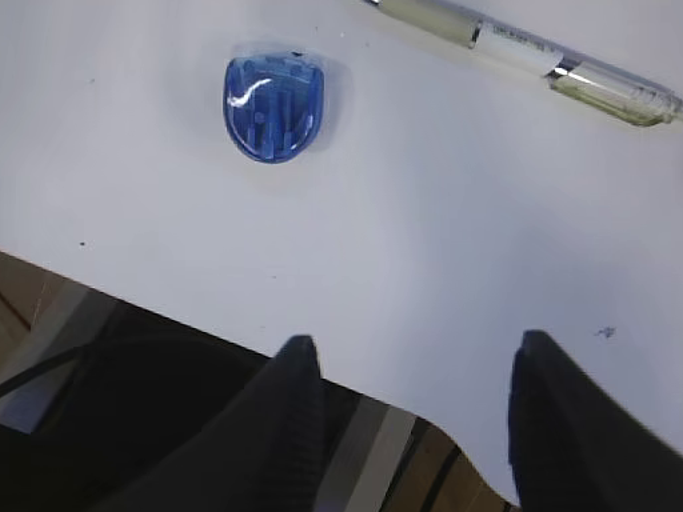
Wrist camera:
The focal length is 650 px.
distance from camera to the blue translucent pencil sharpener (mm) ... 253
the blue translucent pencil sharpener width across (mm) ... 38
